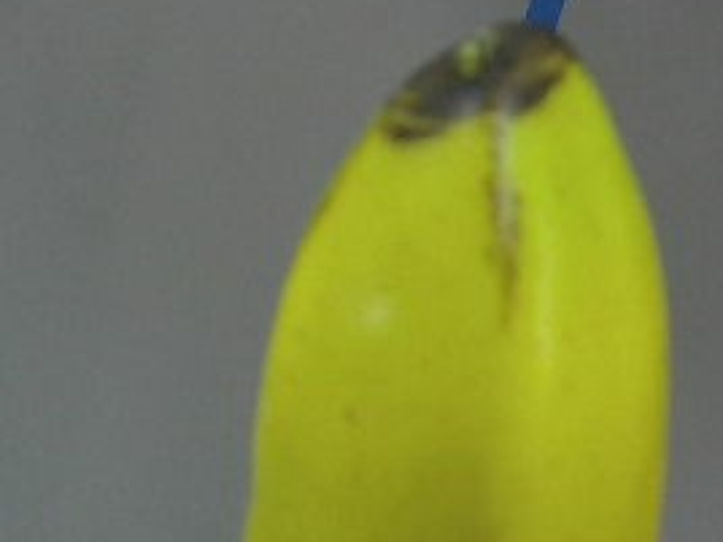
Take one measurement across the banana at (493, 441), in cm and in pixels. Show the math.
Actual span ≈ 3.9 cm
Opposite edges: (258, 429), (665, 451)
Span in pixels = sqrt((665 - 258)^2 + (451 - 429)^2) = 408 px
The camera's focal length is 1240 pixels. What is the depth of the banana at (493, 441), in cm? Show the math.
Depth = focal length * actual span / span in pixels = 1240 * 3.9 / 408 = 11.9 cm
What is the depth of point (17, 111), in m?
0.443
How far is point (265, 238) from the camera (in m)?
0.401
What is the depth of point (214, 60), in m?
0.405
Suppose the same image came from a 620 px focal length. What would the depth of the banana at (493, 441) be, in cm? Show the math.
Depth = focal length * actual span / span in pixels = 620 * 3.9 / 408 = 5.9 cm
